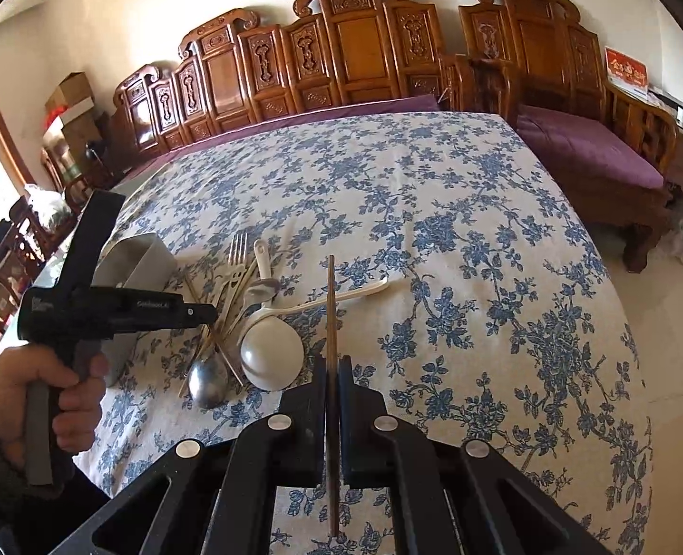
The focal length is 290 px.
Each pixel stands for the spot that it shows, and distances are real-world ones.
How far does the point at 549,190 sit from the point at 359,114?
0.86 m

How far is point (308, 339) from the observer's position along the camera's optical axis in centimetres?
24.0

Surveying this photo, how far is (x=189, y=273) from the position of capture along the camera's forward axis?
1.120 ft

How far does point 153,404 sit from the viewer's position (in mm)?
219

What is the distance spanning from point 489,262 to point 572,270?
96 mm

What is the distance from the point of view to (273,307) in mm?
272

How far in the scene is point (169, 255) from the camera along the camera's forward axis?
0.34 m

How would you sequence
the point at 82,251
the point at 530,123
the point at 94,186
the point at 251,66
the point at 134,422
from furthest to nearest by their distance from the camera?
the point at 94,186 > the point at 251,66 > the point at 530,123 > the point at 134,422 > the point at 82,251

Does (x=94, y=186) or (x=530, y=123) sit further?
(x=94, y=186)

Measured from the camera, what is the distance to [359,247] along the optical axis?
0.31 metres

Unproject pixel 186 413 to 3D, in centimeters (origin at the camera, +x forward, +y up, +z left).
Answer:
(20.8, -11.7, 13.5)

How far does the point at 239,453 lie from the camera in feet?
0.20

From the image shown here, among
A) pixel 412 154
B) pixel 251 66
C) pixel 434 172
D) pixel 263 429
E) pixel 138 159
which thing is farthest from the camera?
pixel 138 159

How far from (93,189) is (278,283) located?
200.7 centimetres

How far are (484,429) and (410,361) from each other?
77mm

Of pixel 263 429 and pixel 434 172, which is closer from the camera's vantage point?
pixel 263 429

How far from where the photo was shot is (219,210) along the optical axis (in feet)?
1.43

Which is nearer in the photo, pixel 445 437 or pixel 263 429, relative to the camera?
pixel 263 429

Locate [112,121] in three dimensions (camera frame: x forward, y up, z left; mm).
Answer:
(1394, 1162, 1628)

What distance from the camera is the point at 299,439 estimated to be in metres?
0.07

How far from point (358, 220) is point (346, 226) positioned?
1.6 centimetres

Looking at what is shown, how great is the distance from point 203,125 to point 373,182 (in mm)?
1438

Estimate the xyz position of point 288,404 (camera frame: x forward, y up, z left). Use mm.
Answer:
(88, -41, 17)
